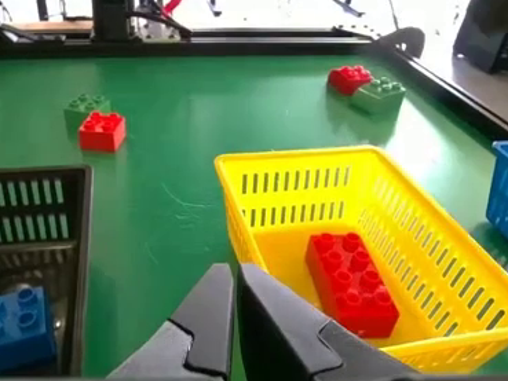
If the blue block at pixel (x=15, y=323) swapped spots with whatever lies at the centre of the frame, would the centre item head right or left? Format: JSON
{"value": "left"}
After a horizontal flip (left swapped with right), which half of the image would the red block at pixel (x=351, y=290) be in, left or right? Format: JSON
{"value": "left"}
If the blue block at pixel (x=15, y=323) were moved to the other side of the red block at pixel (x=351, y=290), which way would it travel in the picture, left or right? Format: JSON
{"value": "right"}
